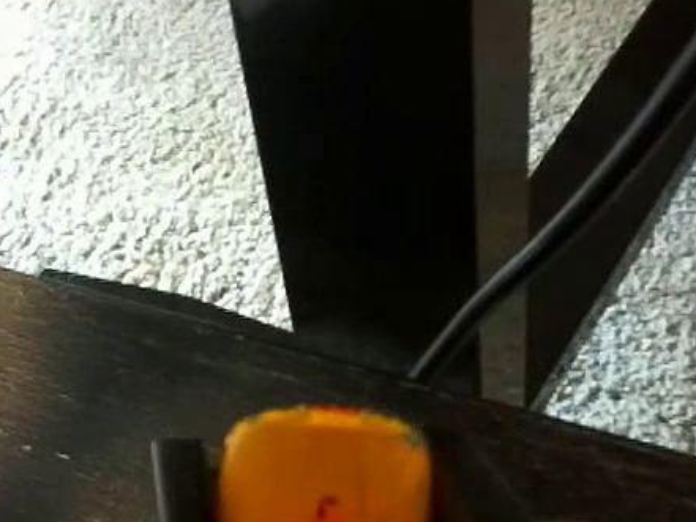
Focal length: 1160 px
pixel [573, 450] distance to camera	30 centimetres
depth order pixel [681, 92] vs pixel [196, 0] - farther	pixel [196, 0]
pixel [532, 305] camera range	80 centimetres
pixel [147, 149] depth from viewpoint	114 centimetres
pixel [220, 183] distance from lens	108 centimetres
pixel [100, 248] distance to camera	105 centimetres
